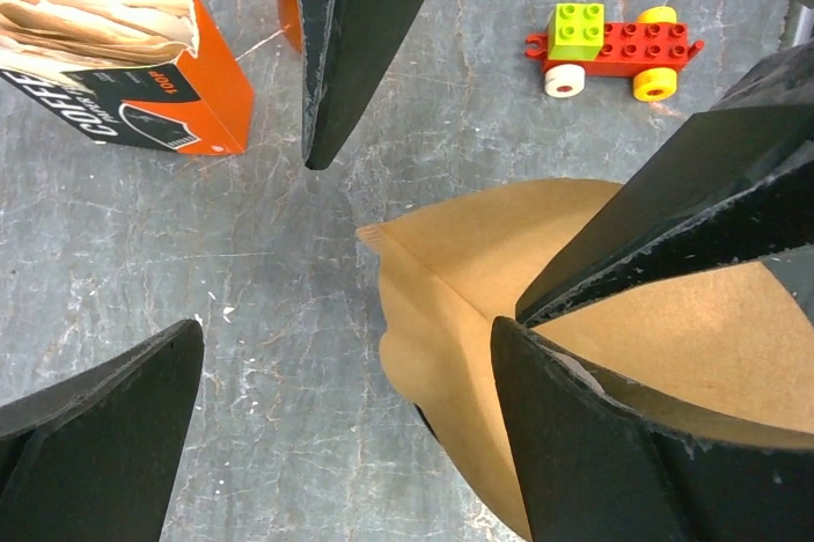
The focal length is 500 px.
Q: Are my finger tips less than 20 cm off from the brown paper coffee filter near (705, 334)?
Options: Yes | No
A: Yes
